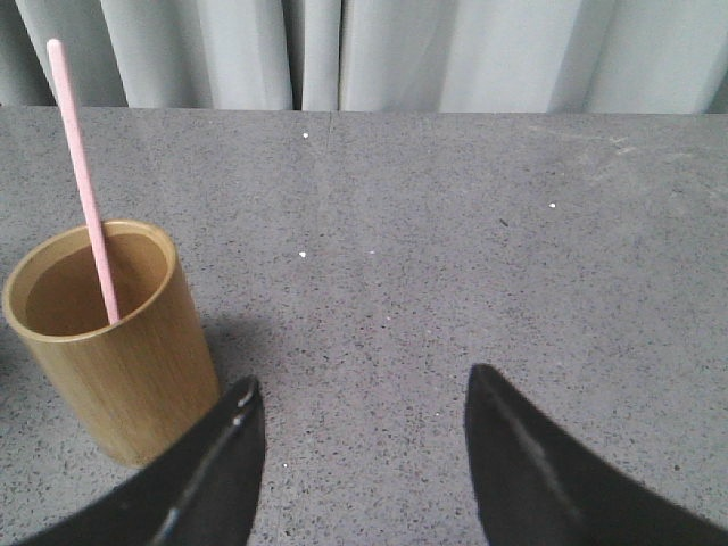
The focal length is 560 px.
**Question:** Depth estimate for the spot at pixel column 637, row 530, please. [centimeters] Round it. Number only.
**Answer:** 6

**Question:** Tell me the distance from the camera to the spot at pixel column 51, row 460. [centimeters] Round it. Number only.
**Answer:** 34

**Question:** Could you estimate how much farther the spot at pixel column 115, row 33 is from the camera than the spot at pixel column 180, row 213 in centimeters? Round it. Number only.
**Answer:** 8

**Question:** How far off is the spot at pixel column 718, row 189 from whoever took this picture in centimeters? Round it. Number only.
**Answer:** 53

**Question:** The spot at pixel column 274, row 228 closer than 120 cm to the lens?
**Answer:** yes

